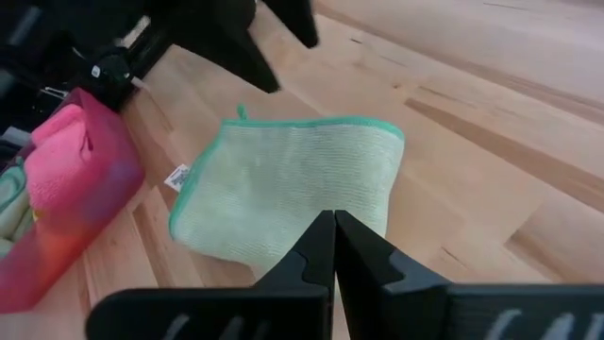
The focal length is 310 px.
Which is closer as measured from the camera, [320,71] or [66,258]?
[320,71]

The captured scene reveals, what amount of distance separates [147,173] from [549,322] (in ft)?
1.345

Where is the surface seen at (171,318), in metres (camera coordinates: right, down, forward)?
(-0.016, 0.017, 0.036)

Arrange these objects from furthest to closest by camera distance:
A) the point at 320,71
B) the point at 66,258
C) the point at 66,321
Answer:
1. the point at 66,258
2. the point at 66,321
3. the point at 320,71

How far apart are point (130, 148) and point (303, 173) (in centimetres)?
28.9

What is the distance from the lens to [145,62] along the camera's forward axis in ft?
1.597

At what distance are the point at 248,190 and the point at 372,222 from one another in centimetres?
10.4

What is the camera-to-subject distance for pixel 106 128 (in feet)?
1.253

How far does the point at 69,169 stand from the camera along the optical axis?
0.329m

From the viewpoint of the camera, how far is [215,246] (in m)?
0.238

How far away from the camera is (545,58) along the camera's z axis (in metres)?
0.201

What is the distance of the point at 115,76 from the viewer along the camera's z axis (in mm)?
470

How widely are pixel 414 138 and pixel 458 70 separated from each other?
0.205 ft

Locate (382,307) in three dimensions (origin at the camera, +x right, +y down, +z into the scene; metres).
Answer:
(0.014, 0.026, 0.057)

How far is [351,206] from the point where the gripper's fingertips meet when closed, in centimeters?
8.8

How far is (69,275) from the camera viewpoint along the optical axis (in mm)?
371

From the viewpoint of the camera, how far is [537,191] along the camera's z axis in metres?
0.174

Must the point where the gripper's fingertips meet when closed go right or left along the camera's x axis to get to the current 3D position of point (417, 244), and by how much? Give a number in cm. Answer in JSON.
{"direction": "right", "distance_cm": 5.9}

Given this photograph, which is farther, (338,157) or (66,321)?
(66,321)

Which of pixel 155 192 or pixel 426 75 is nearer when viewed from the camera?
pixel 426 75

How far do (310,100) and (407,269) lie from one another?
0.803 feet

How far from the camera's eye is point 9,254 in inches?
12.72

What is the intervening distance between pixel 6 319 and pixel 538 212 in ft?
1.962

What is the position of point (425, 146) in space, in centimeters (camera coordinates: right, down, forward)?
(8.4, -1.8, 21.8)

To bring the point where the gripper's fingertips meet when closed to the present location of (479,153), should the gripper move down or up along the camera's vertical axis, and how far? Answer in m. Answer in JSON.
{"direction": "up", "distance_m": 0.030}

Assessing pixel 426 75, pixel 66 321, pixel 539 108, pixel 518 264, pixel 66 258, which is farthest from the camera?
pixel 66 258

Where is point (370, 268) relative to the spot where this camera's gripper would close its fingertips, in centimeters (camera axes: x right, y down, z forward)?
(0.3, 0.2, -4.4)
